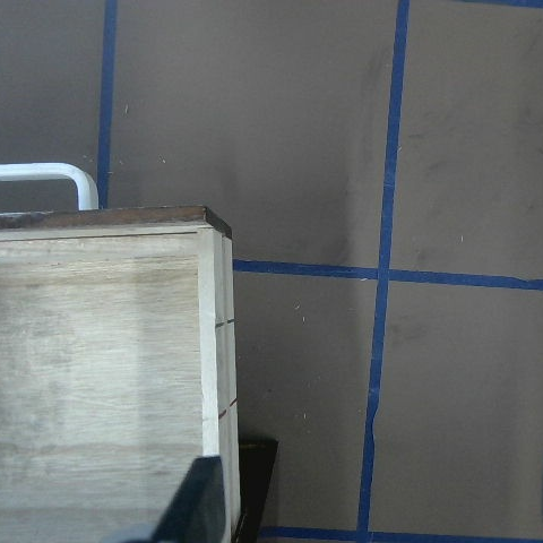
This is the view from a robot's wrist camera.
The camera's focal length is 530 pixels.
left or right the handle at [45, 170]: Left
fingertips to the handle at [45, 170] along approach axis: 6.4 in
